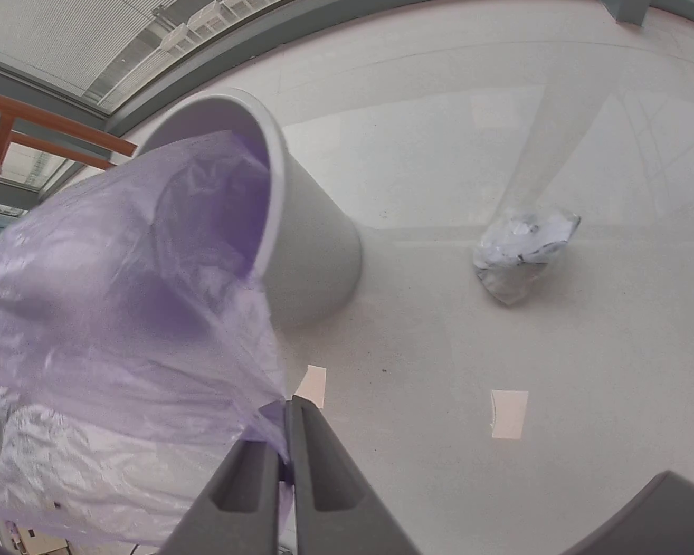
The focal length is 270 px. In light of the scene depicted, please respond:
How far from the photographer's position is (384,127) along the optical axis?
0.378 metres

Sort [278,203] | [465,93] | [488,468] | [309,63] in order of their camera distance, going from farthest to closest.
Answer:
[309,63], [465,93], [488,468], [278,203]

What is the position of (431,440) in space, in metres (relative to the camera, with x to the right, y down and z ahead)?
(0.113, 0.204, 0.320)

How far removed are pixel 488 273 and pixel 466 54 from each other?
336mm

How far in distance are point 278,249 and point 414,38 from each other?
18.40 inches

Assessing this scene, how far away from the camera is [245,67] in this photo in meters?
0.496

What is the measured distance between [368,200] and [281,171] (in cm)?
24.7

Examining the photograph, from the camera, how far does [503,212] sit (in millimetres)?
290

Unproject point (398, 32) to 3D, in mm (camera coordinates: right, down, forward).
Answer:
(110, -416, 378)

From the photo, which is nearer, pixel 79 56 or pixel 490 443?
pixel 490 443

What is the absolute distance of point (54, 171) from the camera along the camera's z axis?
3.205 feet

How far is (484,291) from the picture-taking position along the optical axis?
32.0 centimetres

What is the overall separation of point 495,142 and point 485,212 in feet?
0.323

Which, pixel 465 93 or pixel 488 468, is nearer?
pixel 488 468

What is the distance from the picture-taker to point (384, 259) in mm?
365

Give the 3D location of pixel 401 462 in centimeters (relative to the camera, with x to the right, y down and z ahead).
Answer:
(8.0, 24.2, 32.8)

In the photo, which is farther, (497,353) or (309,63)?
(309,63)

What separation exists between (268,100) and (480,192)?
0.418 m

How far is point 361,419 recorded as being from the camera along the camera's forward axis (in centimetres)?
35.4

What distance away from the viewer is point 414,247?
13.90 inches

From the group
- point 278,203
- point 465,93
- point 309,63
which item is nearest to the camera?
point 278,203

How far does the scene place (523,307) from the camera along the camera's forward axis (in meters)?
0.302

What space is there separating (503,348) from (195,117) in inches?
16.01
